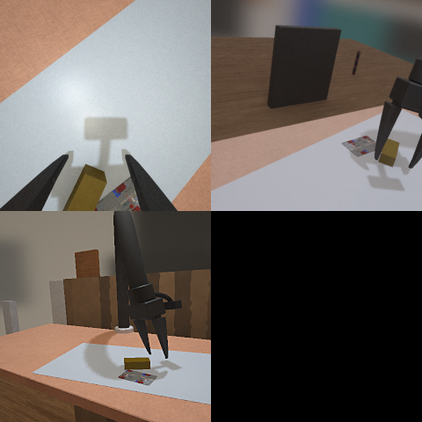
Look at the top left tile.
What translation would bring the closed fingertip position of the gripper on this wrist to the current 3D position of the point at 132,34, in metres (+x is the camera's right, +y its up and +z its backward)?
(0.055, 0.178, -0.040)

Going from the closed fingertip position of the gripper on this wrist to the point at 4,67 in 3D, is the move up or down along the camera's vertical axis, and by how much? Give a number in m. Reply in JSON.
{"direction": "up", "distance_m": 0.113}

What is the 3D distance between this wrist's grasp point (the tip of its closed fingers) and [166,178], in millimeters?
134

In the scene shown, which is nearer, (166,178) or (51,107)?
(51,107)

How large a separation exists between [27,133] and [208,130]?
29.6 cm

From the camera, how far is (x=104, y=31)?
0.157 metres

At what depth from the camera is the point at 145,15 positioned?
169 millimetres

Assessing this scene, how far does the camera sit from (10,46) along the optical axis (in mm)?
136

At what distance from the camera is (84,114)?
148 mm

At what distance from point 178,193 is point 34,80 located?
288mm

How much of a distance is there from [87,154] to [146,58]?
0.583 ft

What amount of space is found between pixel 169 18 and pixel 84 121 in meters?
0.229

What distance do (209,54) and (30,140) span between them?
332mm

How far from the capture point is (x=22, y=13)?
0.139 meters

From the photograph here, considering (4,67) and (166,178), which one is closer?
(4,67)

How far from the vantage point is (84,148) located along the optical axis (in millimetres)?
147

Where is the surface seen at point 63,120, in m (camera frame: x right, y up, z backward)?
(-0.059, -0.022, -0.143)

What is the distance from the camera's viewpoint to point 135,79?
163mm

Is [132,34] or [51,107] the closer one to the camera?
[51,107]

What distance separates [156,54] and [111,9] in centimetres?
10.1

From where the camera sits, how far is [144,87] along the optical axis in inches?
6.50

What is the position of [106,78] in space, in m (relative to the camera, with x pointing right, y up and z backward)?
(0.001, 0.041, -0.155)

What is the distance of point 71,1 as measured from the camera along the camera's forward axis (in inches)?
5.93

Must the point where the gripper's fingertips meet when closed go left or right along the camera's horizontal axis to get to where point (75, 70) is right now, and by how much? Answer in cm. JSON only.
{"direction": "left", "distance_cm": 3.4}

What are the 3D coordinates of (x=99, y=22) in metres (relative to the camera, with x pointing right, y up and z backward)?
(-0.010, 0.129, -0.157)
